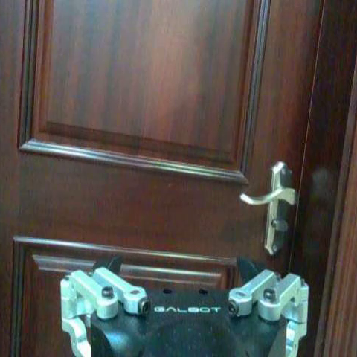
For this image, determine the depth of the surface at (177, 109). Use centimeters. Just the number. 49.3
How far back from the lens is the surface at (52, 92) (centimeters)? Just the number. 45.8
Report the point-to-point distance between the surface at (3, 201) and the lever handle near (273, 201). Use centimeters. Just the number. 54.5
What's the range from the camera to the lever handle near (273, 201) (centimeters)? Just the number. 52.5
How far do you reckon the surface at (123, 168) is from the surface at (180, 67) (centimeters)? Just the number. 18.9
